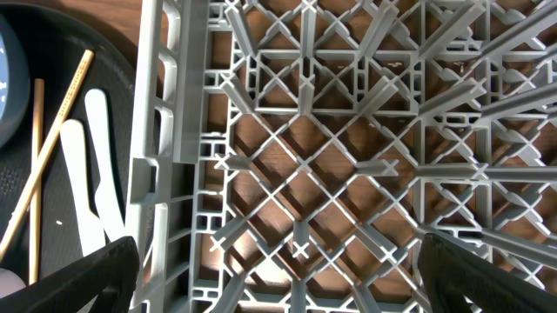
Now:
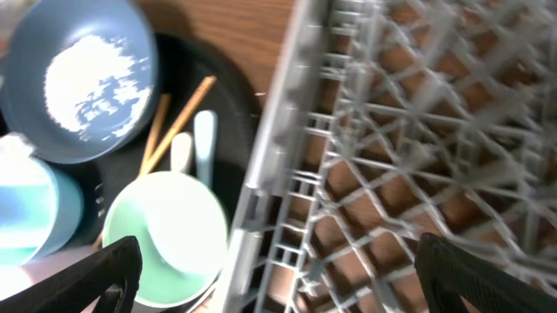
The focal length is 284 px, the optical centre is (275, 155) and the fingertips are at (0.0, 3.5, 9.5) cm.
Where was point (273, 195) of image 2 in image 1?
[178, 162]
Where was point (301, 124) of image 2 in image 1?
[198, 84]
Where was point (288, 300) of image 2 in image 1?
[220, 264]
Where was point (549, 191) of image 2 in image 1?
[431, 102]
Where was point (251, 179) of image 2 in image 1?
[136, 147]
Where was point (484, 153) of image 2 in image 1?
[377, 79]
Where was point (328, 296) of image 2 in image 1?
[258, 250]
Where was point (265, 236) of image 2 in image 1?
[181, 207]
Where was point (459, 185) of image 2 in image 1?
[359, 115]
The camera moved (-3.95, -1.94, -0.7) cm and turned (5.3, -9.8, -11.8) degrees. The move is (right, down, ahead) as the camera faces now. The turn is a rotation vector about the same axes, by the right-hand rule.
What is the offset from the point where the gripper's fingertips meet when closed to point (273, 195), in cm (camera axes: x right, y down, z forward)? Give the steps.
Match in image 1: (178, 162)
Lens distortion: small
Without the rotation = (178, 162) rotated by (-5.3, 9.8, 11.8) degrees = (227, 173)
Disparity in x = 227 - 273 = -46 px
Pixels from centre = 227 - 275 = -48 px
Depth = (focal length * move right - pixels from centre * move ahead) / disparity = (284 * (-3.95) - (-48) * (-0.7)) / (-46) = (-1121.8 - 33.6) / (-46) = -1155.4 / (-46) = 25.1 cm
Right of the camera = (x - centre x) * depth / focal length = (273 - 275) * 25.1 / 284 = -0.2 cm
Down from the camera = (y - centre y) * depth / focal length = (195 - 155) * 25.1 / 284 = 3.5 cm
From the fingertips = (right, down, depth) - fingertips = (-0.2, 3.5, 25.1) - (0.0, 3.5, 9.5) = (-0.2, 0.0, 15.6) cm
Is that point where the fingertips would close? no
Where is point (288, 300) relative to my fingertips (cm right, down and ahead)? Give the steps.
Match in image 1: (220, 264)
Lens distortion: small
Without the rotation = (220, 264) rotated by (-5.3, 9.8, 11.8) degrees = (244, 283)
Disparity in x = 244 - 288 = -44 px
Pixels from centre = 244 - 275 = -31 px
Depth = (focal length * move right - pixels from centre * move ahead) / disparity = (284 * (-3.95) - (-31) * (-0.7)) / (-44) = (-1121.8 - 21.7) / (-44) = -1143.5 / (-44) = 26.0 cm
Right of the camera: about 1.2 cm
Down from the camera: about 13.5 cm
From the fingertips = (right, down, depth) - fingertips = (1.2, 13.5, 26.0) - (0.0, 3.5, 9.5) = (1.2, 10.0, 16.5) cm
Is that point where the fingertips would close? no
